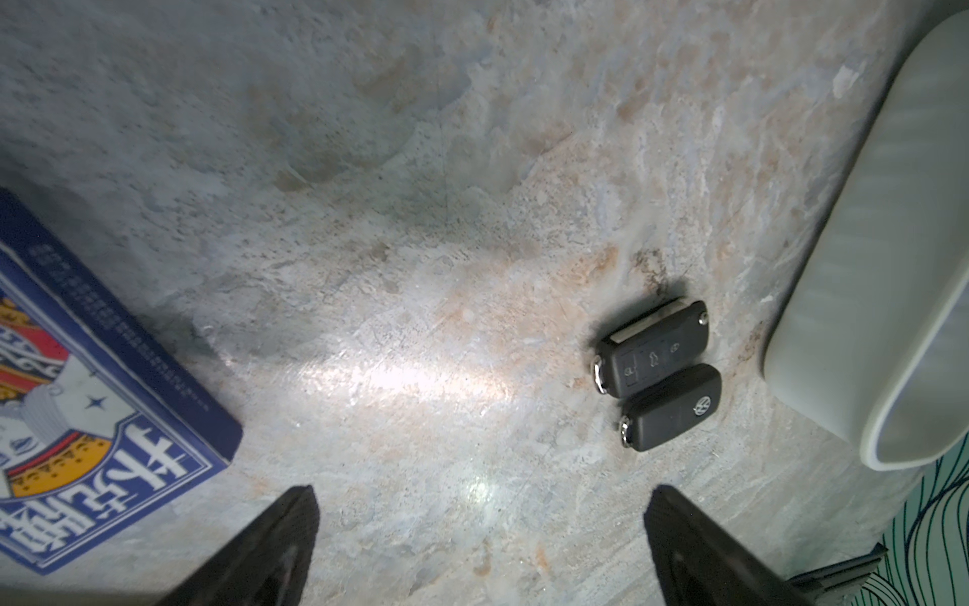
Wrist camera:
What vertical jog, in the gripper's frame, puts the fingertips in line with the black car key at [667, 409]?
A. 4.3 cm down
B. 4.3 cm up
A

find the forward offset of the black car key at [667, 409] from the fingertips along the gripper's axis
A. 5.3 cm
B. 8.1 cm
B

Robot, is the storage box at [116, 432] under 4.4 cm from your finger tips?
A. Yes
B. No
B

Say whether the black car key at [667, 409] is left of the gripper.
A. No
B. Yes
A

